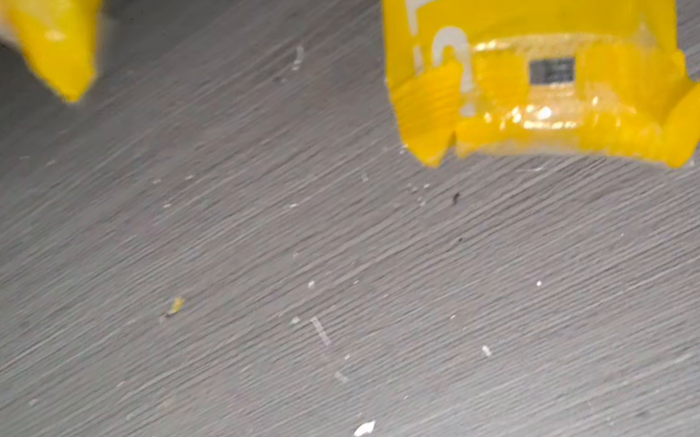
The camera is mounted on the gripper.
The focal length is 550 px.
Seen from the camera, point column 233, row 102 lies at a depth of 12.9 inches.
Point column 6, row 384 and point column 301, row 283 are 8.5 inches apart.
Comparing point column 301, row 283 and point column 6, row 384, the more distant object is point column 6, row 384.
Weighing point column 221, row 362 against point column 566, row 105 for camera distance, the nearer is point column 566, row 105.
The actual distance between point column 233, row 102 and point column 480, row 25 is close to 9.0 inches.
Point column 279, row 56 has a depth from the camera of 12.5 inches.
